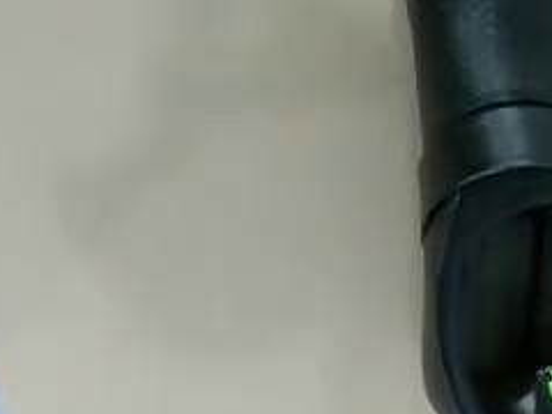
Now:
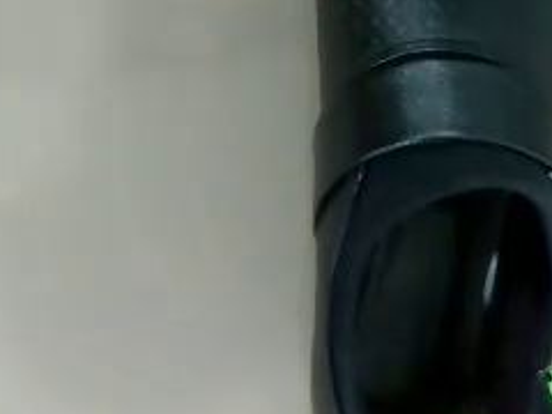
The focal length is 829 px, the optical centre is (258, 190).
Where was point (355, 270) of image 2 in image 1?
[456, 270]
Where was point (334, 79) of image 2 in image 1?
[432, 122]
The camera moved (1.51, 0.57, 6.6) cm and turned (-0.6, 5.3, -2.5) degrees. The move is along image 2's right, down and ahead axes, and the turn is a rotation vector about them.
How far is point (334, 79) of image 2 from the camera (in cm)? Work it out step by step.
In image 1: (432, 122)
Lens distortion: small
Corrected for the turn = (432, 122) rotated by (0.6, -5.3, 2.5) degrees = (356, 120)
Disparity in y = 120 - 79 = 41 px
Pixels from centre = 120 - 190 = -70 px
Depth = (focal length × move down - pixels from centre × move ahead) / disparity = (829 × 0.57 - (-70) × 6.6) / 41 = (472.53 - (-462)) / 41 = 934.53 / 41 = 22.8 cm
